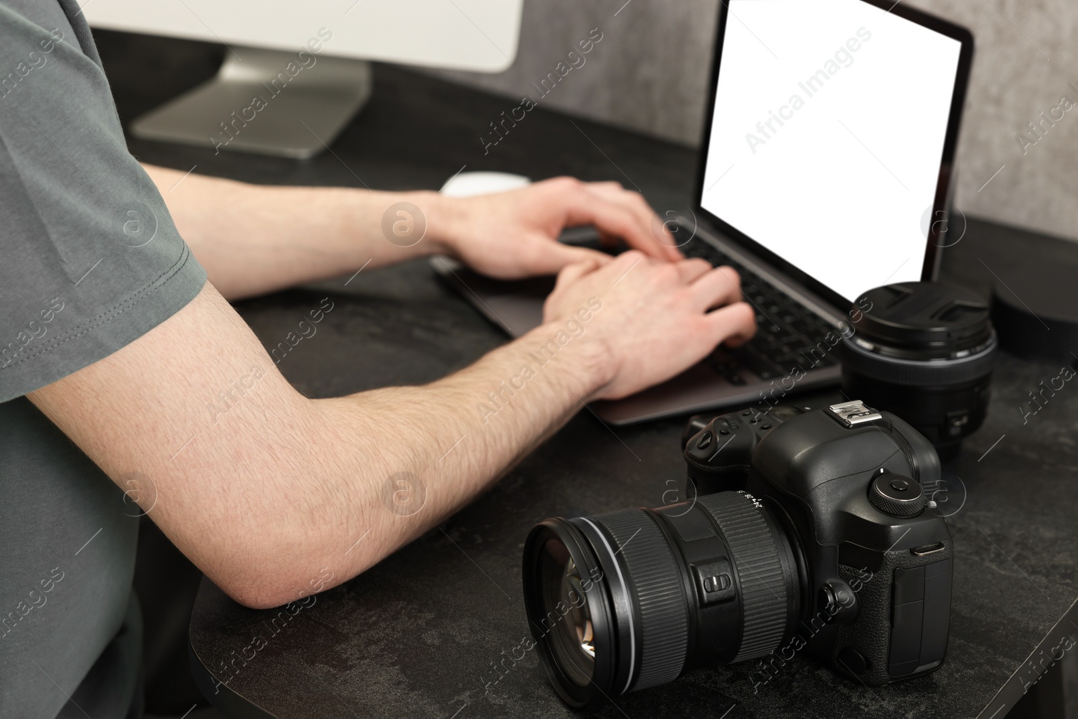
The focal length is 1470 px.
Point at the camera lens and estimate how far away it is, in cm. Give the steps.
Position in the image: (657, 593)
Endpoints: (531, 621), (802, 563)
Size in the image = √((802 - 531)² + (621 - 563)²) = 277 px
True size ≈ 11.5 cm
Depth = focal length · true size / size in the image = 1470 · 11.5 / 277 = 61.0 cm
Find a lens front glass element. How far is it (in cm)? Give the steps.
Position in the image: (566, 612)
Endpoints: (551, 539), (581, 686)
Size in the image = √((581 - 551)² + (686 - 539)²) = 150 px
True size ≈ 6.3 cm
Depth = focal length · true size / size in the image = 1470 · 6.3 / 150 = 61.7 cm
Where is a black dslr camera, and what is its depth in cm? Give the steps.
Position in the image: (754, 560)
Endpoints: (531, 618), (941, 517)
Size in the image = √((941 - 531)² + (618 - 517)²) = 422 px
True size ≈ 17.6 cm
Depth = focal length · true size / size in the image = 1470 · 17.6 / 422 = 61.3 cm
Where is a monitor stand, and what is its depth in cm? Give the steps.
Position in the image: (265, 104)
Endpoints: (132, 126), (371, 83)
Size in the image = √((371 - 132)² + (126 - 83)²) = 243 px
True size ≈ 20.9 cm
Depth = focal length · true size / size in the image = 1470 · 20.9 / 243 = 126.4 cm
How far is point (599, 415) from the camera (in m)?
0.81
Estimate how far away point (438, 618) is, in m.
0.66
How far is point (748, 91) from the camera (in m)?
0.88
